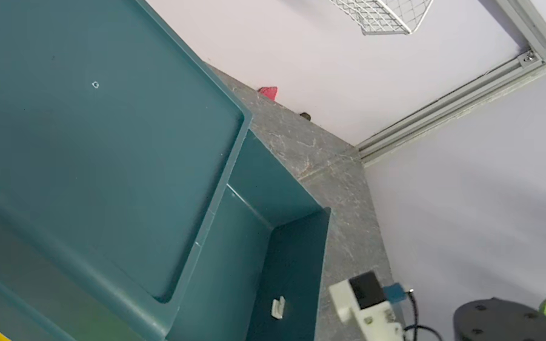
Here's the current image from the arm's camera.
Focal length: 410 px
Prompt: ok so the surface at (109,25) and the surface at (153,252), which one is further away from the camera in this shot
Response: The surface at (109,25).

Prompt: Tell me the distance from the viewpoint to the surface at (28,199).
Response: 17.0 centimeters.

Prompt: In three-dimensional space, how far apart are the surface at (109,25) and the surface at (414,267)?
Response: 80.4 centimeters.

